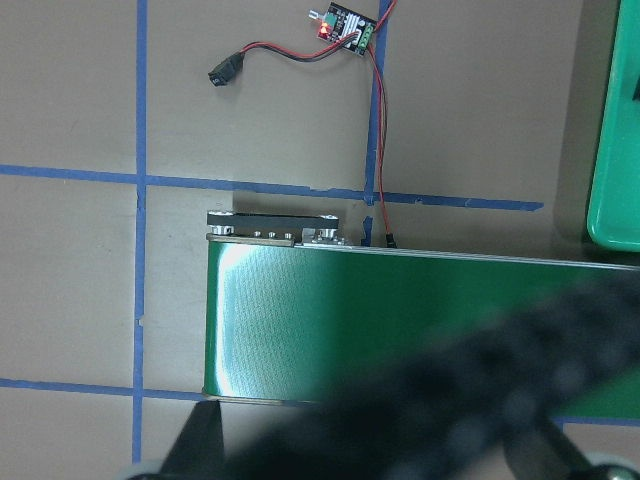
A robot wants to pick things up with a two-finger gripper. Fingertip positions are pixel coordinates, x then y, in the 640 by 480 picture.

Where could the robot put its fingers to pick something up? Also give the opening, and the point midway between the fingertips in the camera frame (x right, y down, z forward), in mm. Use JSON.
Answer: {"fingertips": [[216, 55], [243, 84]], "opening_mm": 38, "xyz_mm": [-93, -173, 466]}

